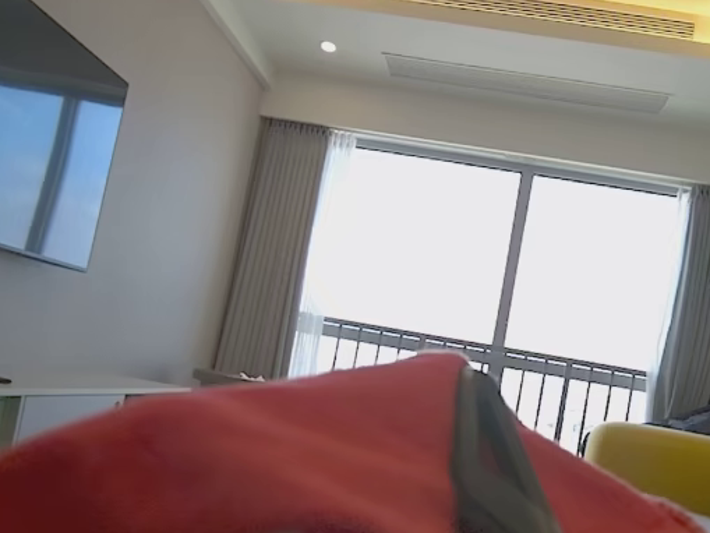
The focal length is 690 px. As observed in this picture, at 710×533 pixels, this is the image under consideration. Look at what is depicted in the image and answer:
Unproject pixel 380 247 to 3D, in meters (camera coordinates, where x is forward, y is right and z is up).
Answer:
(4.032, 0.152, 0.101)

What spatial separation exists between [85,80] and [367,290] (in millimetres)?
1993

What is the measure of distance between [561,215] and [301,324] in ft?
5.16

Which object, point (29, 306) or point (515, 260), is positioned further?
point (515, 260)

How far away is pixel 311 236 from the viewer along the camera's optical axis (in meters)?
3.83

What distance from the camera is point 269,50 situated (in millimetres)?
3999

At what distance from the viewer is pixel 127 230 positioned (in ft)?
9.63

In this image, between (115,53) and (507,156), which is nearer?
(115,53)

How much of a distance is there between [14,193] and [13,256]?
0.25 m

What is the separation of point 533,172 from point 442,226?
609 mm

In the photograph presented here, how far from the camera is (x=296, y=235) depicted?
384.6cm

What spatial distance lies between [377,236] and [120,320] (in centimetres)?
157.7

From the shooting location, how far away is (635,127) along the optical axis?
3627 millimetres

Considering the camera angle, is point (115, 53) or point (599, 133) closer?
point (115, 53)

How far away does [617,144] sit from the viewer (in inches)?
142.98

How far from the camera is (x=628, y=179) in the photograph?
3729 mm

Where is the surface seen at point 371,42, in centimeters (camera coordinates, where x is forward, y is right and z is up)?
(361.4, 9.3, 114.8)

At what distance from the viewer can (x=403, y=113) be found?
391.5cm

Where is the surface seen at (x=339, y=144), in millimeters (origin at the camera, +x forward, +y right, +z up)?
(4010, -78, 688)

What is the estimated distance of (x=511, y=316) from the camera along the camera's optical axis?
381.5 cm

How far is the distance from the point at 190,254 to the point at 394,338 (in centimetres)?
118.3
